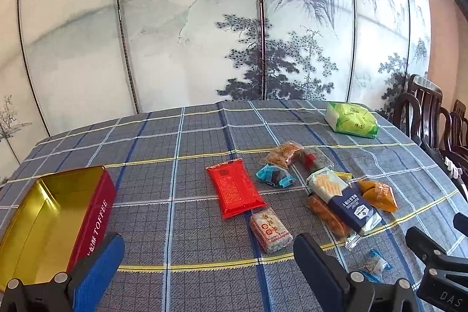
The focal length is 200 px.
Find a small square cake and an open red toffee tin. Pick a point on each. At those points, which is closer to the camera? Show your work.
Small square cake: at (271, 232), depth: about 21.1 cm
Open red toffee tin: at (47, 219), depth: about 27.2 cm
Compare the depths: 21.1 < 27.2
Closer: small square cake
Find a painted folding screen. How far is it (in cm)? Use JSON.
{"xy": [178, 36], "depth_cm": 56.7}
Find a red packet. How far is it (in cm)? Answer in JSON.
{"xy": [235, 191], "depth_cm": 28.1}
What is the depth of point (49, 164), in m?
0.424
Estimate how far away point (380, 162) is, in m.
0.317
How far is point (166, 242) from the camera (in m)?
0.238
